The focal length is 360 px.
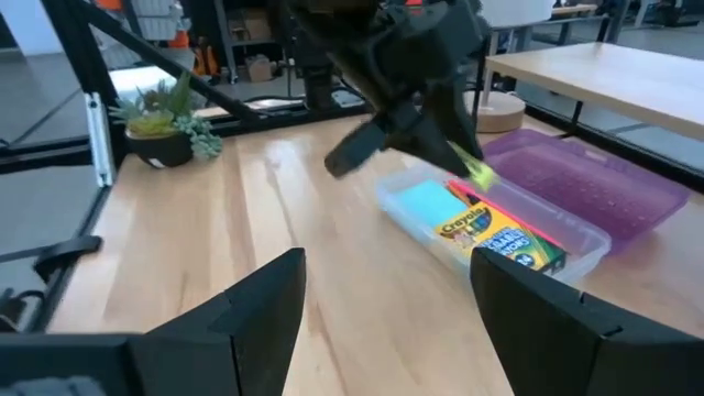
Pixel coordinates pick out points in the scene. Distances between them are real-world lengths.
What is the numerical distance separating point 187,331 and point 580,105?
2.212 feet

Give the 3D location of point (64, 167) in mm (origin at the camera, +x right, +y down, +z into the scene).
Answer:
(-478, -52, 581)

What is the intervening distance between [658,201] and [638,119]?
13.0 cm

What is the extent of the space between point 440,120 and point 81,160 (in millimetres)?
598

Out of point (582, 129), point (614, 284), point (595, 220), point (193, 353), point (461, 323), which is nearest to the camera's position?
point (193, 353)

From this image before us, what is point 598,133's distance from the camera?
0.556 metres

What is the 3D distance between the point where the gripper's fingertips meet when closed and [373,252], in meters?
0.268

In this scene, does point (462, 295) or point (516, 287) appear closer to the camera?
point (516, 287)

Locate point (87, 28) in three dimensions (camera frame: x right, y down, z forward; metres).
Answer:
(-0.383, -0.247, 0.507)

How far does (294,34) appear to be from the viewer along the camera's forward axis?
1.940 feet

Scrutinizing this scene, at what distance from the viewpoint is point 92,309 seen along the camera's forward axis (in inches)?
12.76

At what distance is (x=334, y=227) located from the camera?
16.27 inches

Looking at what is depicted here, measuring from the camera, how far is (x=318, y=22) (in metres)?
0.258

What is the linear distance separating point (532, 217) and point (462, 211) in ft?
0.235

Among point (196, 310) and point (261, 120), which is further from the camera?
point (261, 120)

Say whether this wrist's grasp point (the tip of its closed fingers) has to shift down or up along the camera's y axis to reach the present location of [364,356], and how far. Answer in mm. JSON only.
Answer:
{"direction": "down", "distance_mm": 103}

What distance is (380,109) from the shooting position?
0.277 meters

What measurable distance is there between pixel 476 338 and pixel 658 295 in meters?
0.175

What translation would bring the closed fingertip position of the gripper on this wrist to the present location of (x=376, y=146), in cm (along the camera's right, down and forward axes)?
(0.6, -5.5, 14.0)

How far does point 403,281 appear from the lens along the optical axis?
33.8 centimetres

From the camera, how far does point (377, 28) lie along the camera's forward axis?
25.7cm

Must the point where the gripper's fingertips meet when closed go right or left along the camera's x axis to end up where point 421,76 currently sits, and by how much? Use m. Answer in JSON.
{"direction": "right", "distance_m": 0.038}

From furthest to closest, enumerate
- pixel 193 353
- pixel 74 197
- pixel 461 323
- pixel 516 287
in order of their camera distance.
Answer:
pixel 74 197 → pixel 461 323 → pixel 516 287 → pixel 193 353

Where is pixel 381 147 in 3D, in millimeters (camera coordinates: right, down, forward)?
(21, -39, 268)

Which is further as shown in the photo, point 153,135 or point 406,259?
point 153,135

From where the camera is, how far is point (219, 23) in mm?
3546

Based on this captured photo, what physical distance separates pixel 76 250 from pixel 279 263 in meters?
0.408
